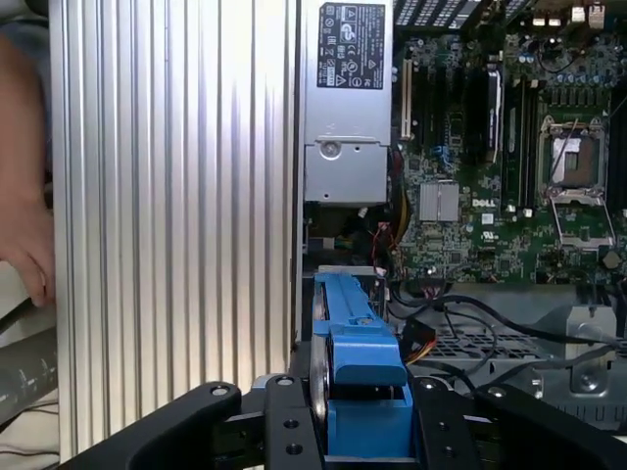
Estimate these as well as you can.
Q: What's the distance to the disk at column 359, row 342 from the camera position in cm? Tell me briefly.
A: Estimated at 10.0 centimetres.
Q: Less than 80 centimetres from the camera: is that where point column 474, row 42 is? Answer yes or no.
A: Yes.
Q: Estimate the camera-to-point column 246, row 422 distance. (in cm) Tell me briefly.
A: About 9.3 centimetres.
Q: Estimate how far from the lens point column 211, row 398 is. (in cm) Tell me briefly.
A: Its depth is about 9.3 centimetres.
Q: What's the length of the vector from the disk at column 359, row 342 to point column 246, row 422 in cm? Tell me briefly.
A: That's roughly 3.4 centimetres.
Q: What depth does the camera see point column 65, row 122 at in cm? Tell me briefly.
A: About 45.7 centimetres.
